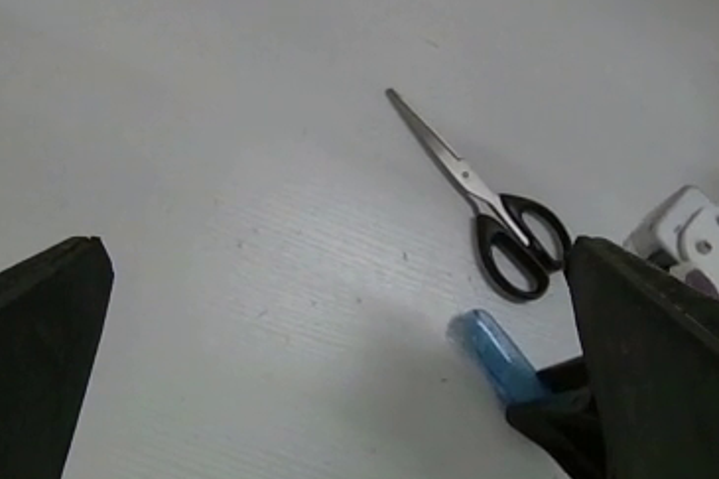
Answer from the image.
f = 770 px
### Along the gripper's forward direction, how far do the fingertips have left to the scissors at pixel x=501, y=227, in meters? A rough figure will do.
0.19 meters

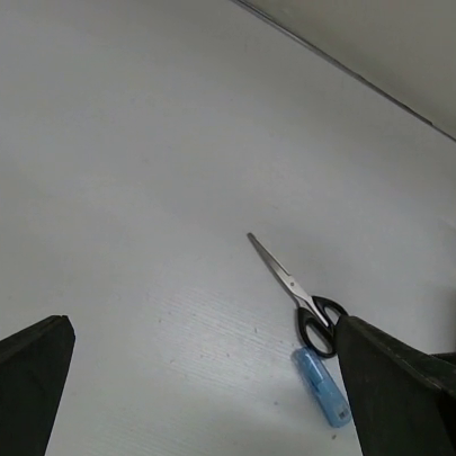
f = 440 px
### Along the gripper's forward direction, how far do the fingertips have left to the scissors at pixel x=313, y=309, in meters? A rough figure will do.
0.19 meters

